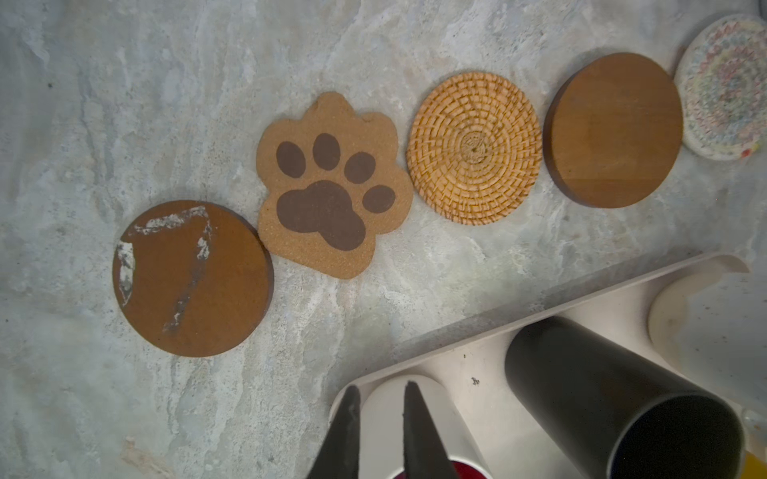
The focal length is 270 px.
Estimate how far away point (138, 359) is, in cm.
20.9
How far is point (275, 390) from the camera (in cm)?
22.2
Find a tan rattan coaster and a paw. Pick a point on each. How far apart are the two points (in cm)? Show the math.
Tan rattan coaster: at (475, 147), depth ≈ 20.6 cm
Paw: at (339, 187), depth ≈ 20.0 cm
Gap in the image plane ≈ 10.8 cm
Depth gap = 20.6 - 20.0 = 0.6 cm
Total distance = √(gap in the image plane² + depth gap²) = √(10.8² + 0.6²) = 10.8 cm
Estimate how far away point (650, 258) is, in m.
0.236
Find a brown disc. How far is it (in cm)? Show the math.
Pixel: (193, 276)
Edges: (113, 278), (273, 278)
Size in the image = 273 - 113 = 160 px
True size ≈ 11.0 cm
Distance = focal length · true size / size in the image = 270 · 11.0 / 160 = 18.6 cm
